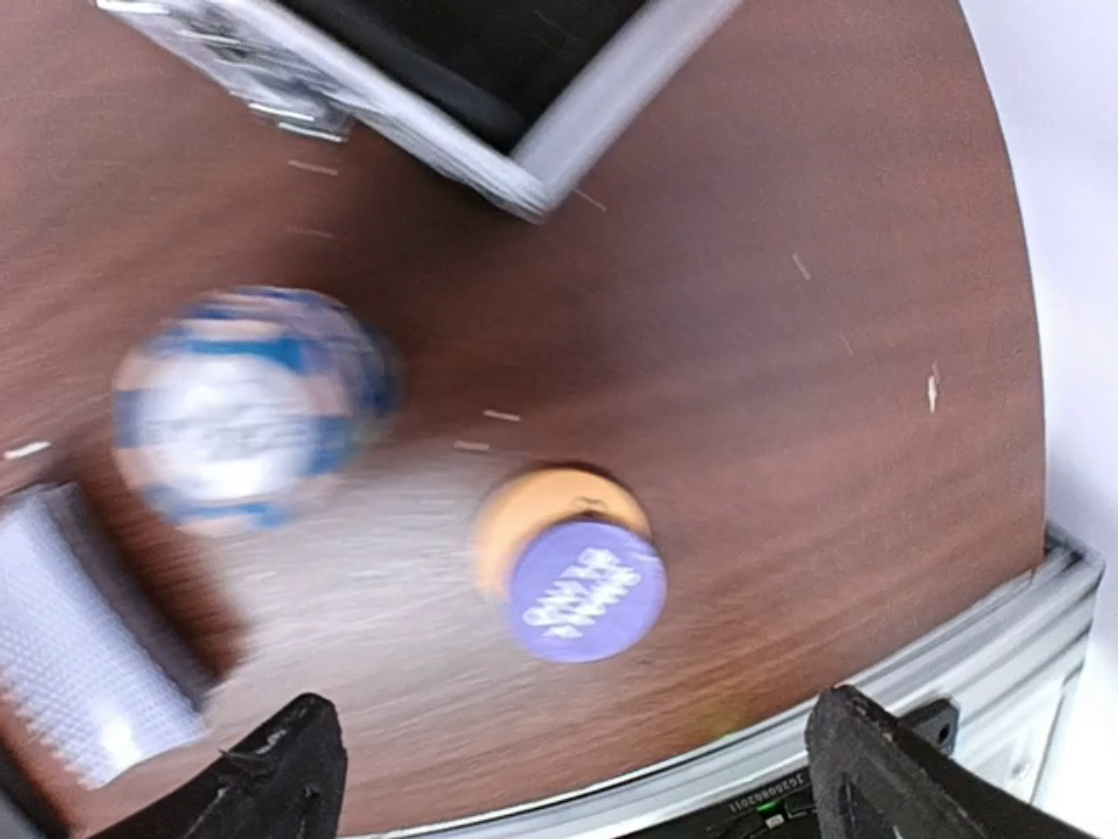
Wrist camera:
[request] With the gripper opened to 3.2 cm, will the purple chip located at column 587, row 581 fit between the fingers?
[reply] No
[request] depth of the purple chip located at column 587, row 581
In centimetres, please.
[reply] 16 cm
